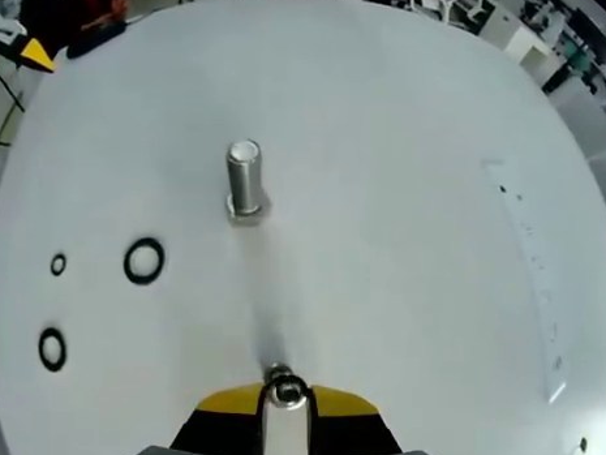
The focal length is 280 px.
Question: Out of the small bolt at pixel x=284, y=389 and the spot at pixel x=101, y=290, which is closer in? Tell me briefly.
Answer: the small bolt at pixel x=284, y=389

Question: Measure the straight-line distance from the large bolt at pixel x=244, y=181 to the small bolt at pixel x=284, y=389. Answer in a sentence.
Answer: I get 11.0 centimetres.

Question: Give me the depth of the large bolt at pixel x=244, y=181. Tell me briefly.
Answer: Around 15.2 centimetres.

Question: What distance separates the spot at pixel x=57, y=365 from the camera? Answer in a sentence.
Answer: It's roughly 12.6 centimetres from the lens.

